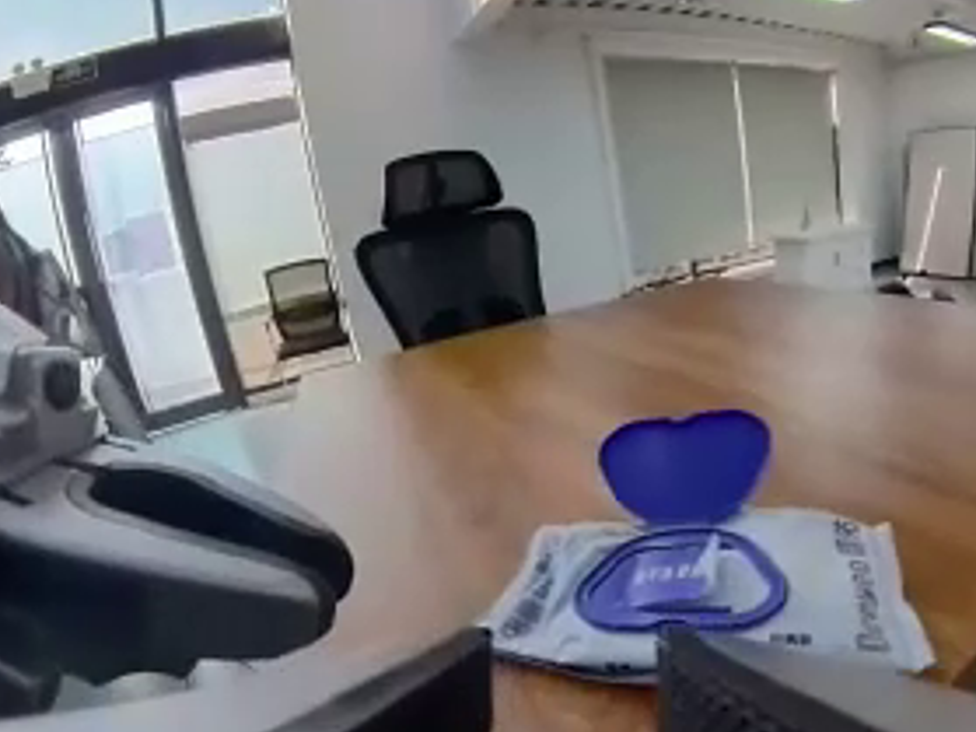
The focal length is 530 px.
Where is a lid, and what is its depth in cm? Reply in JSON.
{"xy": [680, 474], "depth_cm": 33.4}
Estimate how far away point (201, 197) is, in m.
3.295
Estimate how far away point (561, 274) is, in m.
4.217
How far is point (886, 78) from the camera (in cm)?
511.4
